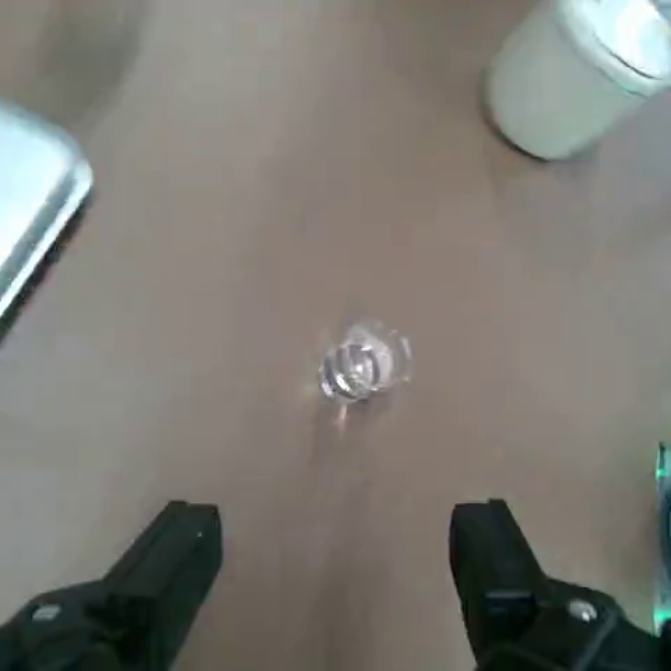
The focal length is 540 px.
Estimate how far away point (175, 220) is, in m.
0.390
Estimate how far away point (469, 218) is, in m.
0.525
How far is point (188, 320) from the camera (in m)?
0.372
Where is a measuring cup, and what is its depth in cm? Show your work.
Location: (362, 364)
Edge pixels: (340, 341), (387, 389)
Size in pixels = sqrt((387 - 340)^2 + (389 - 341)^2) = 67 px
Real size: about 5.3 cm
Depth = focal length * real size / size in pixels = 540 * 5.3 / 67 = 42.7 cm
